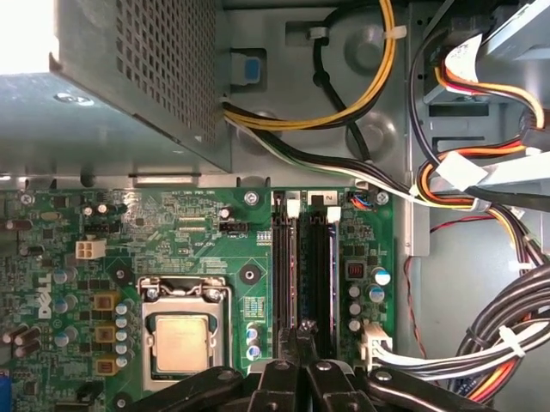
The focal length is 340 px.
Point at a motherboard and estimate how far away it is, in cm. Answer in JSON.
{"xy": [138, 289], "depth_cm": 19.0}
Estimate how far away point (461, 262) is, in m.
0.200
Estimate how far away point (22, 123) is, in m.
0.083
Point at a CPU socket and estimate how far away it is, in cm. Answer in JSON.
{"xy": [186, 311], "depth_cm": 18.8}
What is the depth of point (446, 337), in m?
0.201
